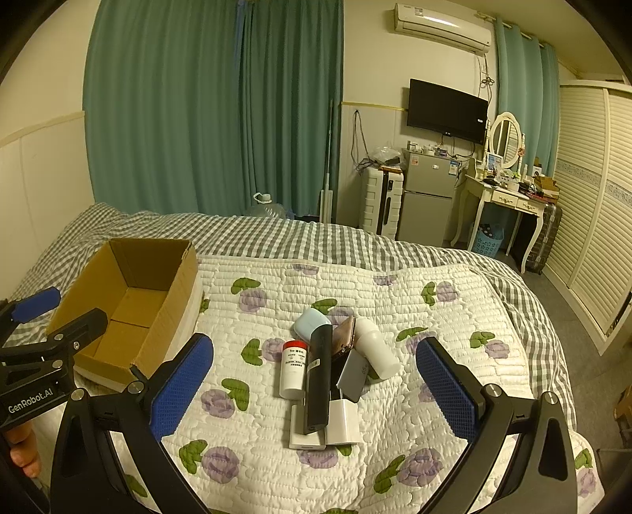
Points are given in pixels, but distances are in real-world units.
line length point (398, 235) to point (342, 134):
99.6 centimeters
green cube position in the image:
Not visible
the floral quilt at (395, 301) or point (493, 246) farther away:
Point (493, 246)
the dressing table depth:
139.9 centimeters
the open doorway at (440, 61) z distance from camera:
Open doorway not visible
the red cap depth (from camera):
31.8 centimeters
